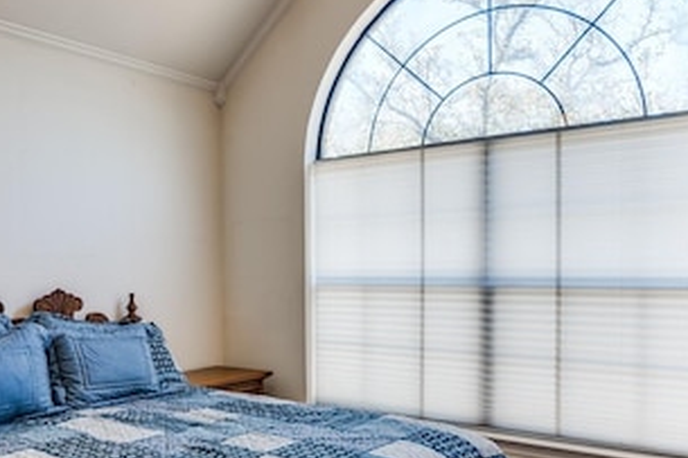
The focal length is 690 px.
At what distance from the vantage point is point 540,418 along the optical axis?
346 centimetres

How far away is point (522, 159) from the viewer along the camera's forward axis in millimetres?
3502

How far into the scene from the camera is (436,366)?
12.2ft

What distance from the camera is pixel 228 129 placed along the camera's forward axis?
4384 mm

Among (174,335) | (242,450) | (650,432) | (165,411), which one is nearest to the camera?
(242,450)

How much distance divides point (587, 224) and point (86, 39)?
261 cm

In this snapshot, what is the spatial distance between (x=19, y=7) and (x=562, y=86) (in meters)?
2.58

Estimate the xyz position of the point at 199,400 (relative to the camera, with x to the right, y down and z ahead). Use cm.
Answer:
(-64, 75, 294)

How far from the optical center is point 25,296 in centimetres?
320

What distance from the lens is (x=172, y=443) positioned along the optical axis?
2.19 meters

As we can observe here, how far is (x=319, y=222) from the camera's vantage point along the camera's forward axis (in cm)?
409

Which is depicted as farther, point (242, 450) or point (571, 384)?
point (571, 384)

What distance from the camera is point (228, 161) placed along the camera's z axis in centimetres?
437

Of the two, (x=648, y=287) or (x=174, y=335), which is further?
(x=174, y=335)

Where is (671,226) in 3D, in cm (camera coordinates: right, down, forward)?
(134, 0, 320)

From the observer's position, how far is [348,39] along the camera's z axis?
12.9 ft

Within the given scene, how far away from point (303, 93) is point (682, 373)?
2.33 meters

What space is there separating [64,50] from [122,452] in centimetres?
228

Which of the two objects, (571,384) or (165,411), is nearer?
(165,411)

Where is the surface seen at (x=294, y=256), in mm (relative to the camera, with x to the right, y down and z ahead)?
(-308, 162, 4076)

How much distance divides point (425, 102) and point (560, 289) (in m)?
1.17

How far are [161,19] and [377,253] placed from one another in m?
1.73

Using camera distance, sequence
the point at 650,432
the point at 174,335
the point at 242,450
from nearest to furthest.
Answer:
the point at 242,450
the point at 650,432
the point at 174,335
